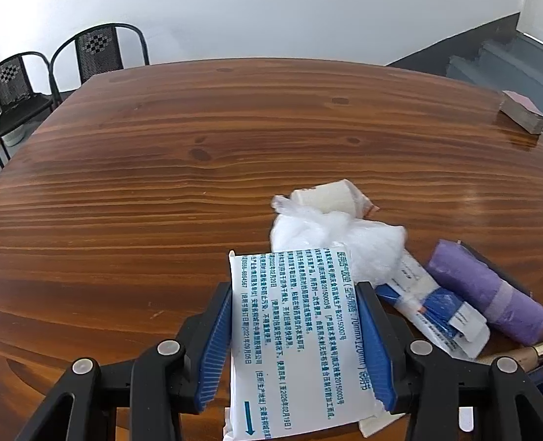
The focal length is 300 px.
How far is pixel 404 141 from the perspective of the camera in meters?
0.336

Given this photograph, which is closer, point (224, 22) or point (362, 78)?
point (362, 78)

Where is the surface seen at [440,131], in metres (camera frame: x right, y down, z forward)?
(0.237, -0.125, 0.364)

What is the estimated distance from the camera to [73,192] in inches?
10.47

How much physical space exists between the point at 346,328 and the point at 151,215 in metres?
0.199

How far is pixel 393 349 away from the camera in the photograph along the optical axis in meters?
0.071

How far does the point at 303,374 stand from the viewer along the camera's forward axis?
92mm

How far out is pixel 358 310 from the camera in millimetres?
104

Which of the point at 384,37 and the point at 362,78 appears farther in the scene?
the point at 384,37

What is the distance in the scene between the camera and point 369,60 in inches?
61.24

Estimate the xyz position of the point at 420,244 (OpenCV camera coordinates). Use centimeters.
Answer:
(12.1, 2.1, 22.6)

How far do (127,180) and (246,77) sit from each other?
11.47 inches

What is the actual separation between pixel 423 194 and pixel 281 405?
0.821 ft

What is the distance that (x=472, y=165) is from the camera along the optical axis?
0.310m

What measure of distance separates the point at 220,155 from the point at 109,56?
162.3 centimetres

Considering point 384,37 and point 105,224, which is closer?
point 105,224

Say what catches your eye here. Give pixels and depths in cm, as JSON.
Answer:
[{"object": "wooden table", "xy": [149, 179], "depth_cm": 27.8}, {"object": "white packet", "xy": [297, 342], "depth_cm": 9.9}]

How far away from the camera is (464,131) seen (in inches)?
14.61
